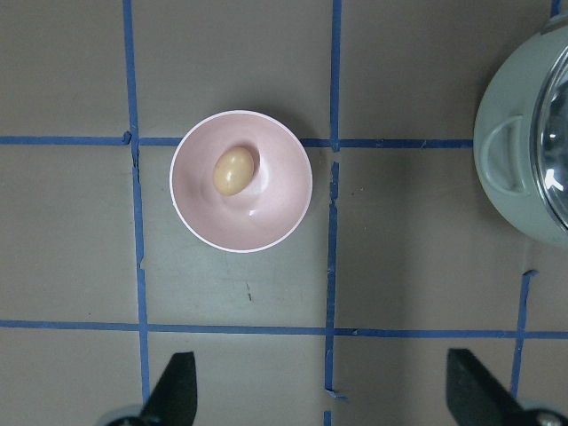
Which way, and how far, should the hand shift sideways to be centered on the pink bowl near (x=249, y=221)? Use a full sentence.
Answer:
Measured left/right from the fingertips, the pink bowl sits 56 millimeters left.
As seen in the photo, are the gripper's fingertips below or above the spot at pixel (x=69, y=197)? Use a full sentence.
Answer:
In the photo, the gripper's fingertips are below the spot at pixel (x=69, y=197).
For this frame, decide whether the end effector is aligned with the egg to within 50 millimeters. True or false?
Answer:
False
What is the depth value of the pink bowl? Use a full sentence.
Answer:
The distance between the lens and the pink bowl is 482 millimeters.
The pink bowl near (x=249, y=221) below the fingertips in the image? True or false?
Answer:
False.
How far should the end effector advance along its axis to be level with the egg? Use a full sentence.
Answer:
The forward distance from the fingertips along the gripper's pointing direction to the egg is 305 millimeters.
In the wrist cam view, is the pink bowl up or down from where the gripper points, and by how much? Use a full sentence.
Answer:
Looking through the wrist camera, the vertical separation between the gripper's forward line and the pink bowl is 15 millimeters up.
